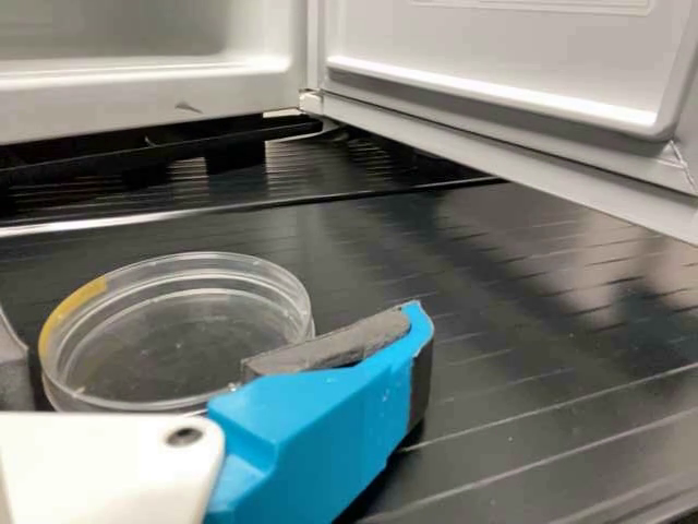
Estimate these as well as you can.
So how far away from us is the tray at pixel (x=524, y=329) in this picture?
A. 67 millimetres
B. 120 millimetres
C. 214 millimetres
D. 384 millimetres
C
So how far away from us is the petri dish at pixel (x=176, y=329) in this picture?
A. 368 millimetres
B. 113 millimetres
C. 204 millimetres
C
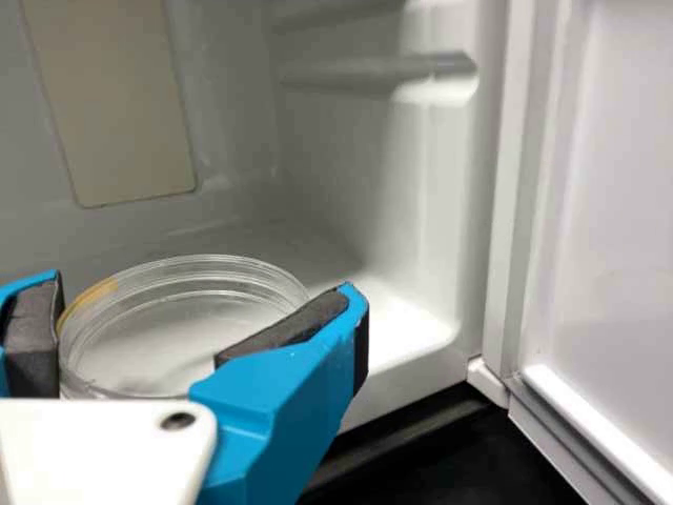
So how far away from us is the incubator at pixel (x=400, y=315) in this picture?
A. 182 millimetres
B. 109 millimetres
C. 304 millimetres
C
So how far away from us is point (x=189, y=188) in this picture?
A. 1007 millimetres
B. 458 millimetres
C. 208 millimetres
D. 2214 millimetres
B
